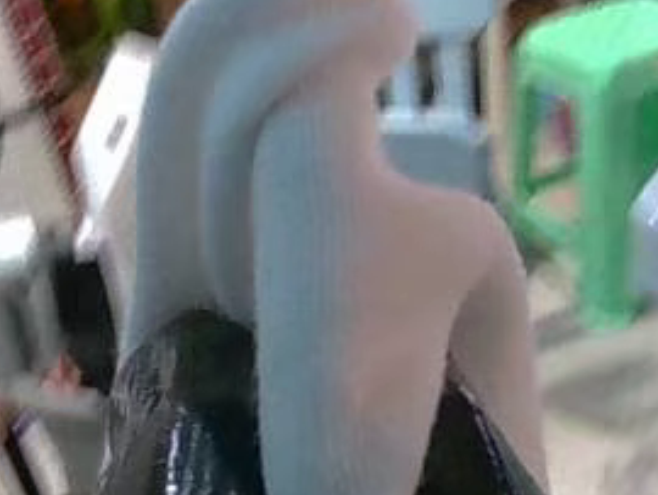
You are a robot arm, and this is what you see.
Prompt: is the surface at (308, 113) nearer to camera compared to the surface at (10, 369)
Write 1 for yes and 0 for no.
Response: 1

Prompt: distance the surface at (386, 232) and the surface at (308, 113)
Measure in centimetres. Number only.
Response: 1.0

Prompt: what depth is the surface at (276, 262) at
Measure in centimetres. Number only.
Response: 6.5

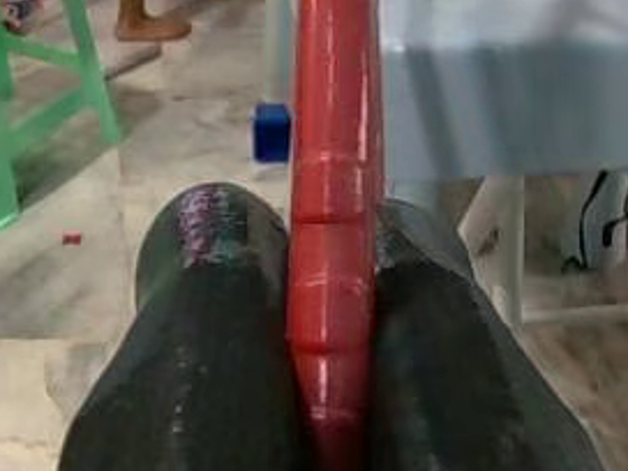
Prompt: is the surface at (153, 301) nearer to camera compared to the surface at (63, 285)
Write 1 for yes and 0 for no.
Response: 1

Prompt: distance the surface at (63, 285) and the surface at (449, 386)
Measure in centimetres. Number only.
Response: 126.9

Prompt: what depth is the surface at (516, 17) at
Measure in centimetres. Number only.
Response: 26.5

